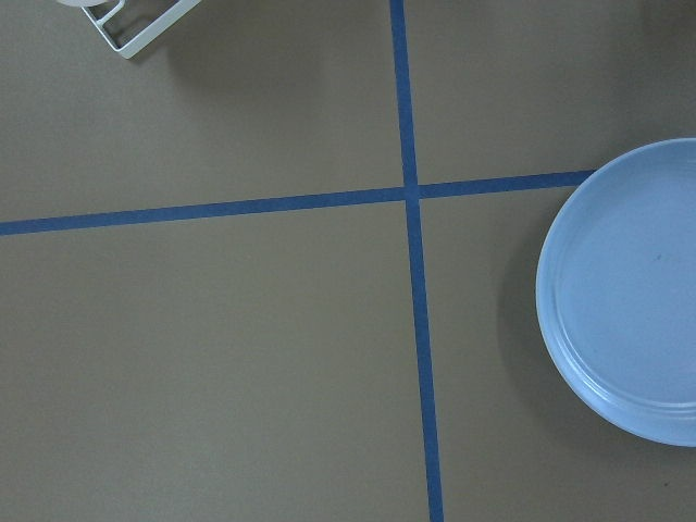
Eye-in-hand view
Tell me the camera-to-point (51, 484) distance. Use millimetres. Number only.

366

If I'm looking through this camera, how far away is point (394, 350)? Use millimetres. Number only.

357

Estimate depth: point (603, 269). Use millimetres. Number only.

348

